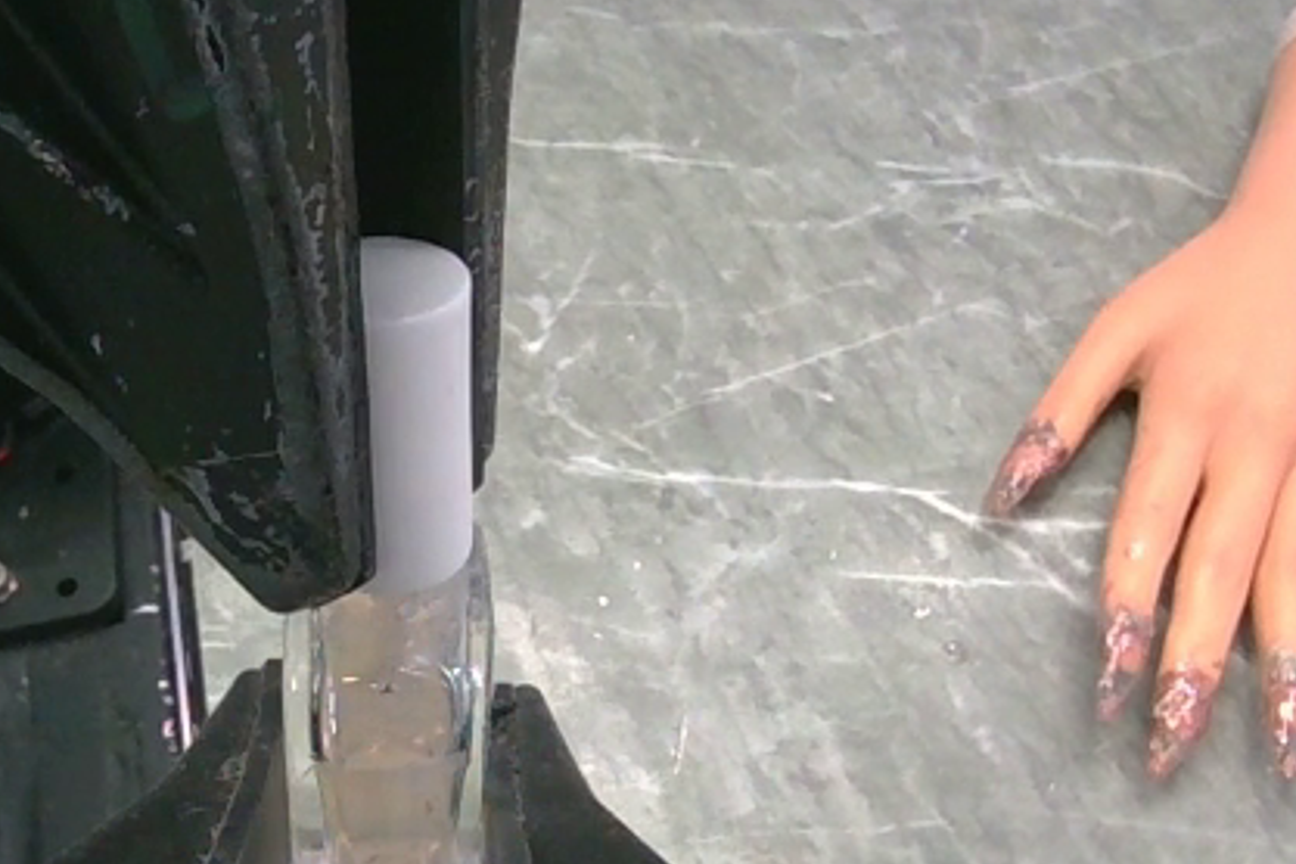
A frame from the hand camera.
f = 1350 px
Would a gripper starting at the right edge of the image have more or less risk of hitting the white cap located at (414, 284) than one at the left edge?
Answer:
Less
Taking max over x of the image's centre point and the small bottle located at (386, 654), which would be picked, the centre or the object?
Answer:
The centre
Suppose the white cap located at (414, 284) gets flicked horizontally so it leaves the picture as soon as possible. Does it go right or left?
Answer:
Left
